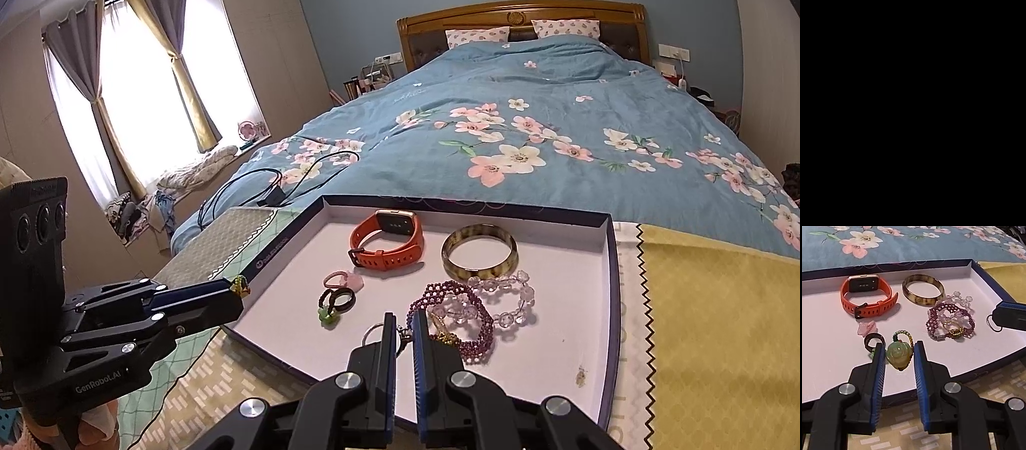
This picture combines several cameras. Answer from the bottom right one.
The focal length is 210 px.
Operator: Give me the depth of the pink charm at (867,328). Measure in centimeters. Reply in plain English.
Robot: The z-distance from the camera to the pink charm at (867,328) is 23 centimeters.
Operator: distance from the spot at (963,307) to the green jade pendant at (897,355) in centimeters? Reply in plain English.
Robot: distance from the spot at (963,307) to the green jade pendant at (897,355) is roughly 19 centimeters
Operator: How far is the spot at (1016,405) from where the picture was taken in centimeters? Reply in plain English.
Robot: The estimated depth of the spot at (1016,405) from the camera is 7 centimeters.
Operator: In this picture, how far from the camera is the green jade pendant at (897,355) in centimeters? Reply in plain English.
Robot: From where the picture was taken, the green jade pendant at (897,355) is about 13 centimeters away.
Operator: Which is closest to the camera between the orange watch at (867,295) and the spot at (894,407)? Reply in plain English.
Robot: Comparing the orange watch at (867,295) with the spot at (894,407), the nearer to the camera is the spot at (894,407).
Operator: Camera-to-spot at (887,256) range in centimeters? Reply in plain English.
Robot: The z-distance from the camera to the spot at (887,256) is 48 centimeters.
